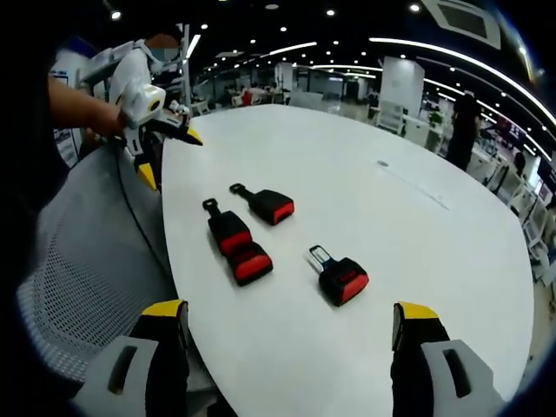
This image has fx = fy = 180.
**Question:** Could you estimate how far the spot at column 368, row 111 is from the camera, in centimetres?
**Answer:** 382.9

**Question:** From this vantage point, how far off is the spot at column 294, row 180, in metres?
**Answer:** 0.423

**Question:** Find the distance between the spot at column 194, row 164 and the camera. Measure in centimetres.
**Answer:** 51.3

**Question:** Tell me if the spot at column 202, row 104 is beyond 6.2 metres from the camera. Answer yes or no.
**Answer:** no

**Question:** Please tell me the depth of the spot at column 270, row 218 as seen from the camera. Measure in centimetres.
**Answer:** 29.7

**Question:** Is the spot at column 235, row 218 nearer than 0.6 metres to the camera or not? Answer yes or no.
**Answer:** yes

